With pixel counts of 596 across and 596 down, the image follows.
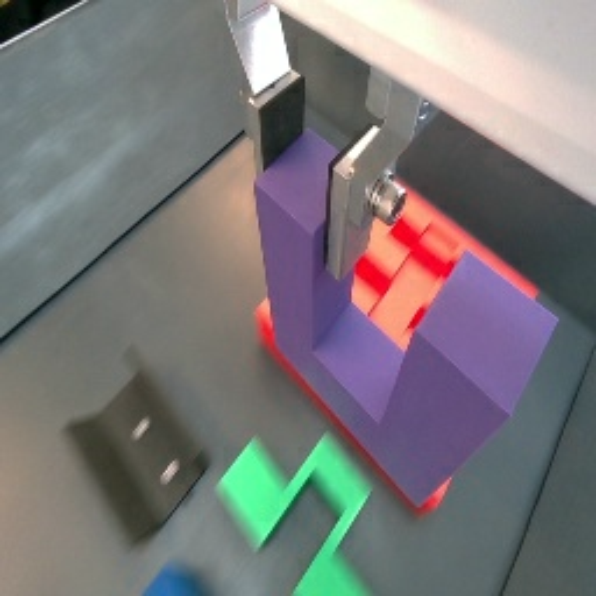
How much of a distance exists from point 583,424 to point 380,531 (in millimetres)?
241

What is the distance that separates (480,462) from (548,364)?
0.14m

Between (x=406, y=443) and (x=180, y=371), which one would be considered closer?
(x=406, y=443)

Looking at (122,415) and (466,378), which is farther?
(122,415)

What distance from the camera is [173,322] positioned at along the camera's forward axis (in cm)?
45.6

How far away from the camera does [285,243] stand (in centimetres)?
13.7

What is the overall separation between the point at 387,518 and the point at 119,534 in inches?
10.64

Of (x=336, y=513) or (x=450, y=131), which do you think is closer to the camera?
(x=336, y=513)

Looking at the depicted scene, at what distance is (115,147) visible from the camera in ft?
1.63

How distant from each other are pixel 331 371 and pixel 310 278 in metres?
0.05

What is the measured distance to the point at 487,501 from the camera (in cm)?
37.8

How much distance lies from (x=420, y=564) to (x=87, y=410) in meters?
0.38

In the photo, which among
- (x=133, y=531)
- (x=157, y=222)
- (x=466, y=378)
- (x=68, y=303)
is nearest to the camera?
(x=466, y=378)

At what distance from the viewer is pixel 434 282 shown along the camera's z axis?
1.411 feet

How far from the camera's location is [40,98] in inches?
17.70

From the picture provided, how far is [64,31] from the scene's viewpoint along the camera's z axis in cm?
45.9

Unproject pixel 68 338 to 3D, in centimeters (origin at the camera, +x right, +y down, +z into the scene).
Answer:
(-27.4, 3.8, 44.3)

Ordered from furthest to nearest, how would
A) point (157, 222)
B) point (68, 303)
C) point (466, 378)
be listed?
point (157, 222)
point (68, 303)
point (466, 378)

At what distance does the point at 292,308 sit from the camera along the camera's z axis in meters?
0.16

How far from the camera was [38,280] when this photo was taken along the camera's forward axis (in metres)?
0.45

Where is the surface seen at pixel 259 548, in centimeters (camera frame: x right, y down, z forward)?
(-2.9, 17.3, 33.2)

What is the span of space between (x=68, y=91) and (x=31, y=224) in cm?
13.7

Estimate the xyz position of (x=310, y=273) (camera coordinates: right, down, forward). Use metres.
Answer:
(0.007, -0.007, 0.135)
